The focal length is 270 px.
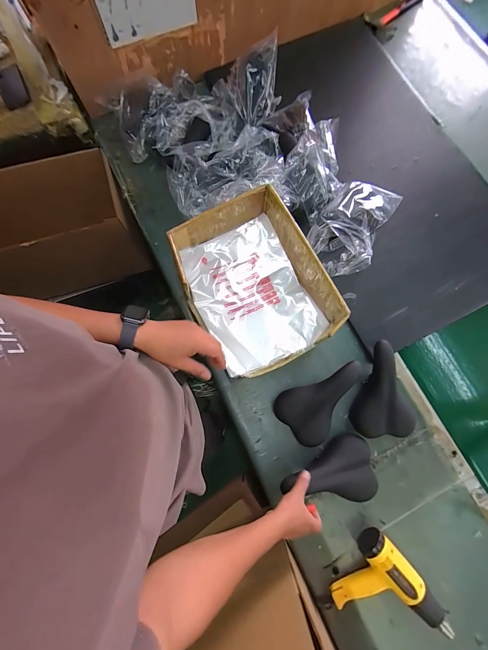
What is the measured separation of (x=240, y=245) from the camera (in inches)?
31.56

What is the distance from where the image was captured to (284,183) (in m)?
0.806

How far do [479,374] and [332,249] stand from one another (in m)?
0.659

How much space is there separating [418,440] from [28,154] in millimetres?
1541

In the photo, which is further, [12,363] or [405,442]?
[405,442]

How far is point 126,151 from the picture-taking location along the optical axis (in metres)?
0.952

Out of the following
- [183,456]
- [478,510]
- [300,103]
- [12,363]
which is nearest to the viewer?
[12,363]

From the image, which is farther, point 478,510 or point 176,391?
point 478,510

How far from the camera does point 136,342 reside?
0.434m

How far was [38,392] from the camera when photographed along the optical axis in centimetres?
21.4

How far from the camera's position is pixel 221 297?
790 millimetres

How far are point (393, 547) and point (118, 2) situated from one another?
5.274 ft

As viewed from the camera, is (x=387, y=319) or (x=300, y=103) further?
(x=300, y=103)

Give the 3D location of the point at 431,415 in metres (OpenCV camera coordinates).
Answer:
(0.541, 0.260, 0.787)

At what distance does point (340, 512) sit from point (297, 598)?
0.836 ft

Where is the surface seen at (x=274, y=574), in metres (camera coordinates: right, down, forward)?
(0.068, 0.548, 0.598)

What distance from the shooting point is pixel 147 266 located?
1126 millimetres

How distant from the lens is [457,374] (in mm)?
822

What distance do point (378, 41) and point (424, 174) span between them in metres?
0.610

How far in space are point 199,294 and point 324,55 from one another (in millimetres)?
1100

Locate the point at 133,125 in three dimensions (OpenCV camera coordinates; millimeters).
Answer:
(-362, -657, 898)

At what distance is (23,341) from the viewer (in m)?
0.236

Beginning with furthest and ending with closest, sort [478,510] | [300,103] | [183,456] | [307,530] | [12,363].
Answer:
1. [300,103]
2. [478,510]
3. [307,530]
4. [183,456]
5. [12,363]
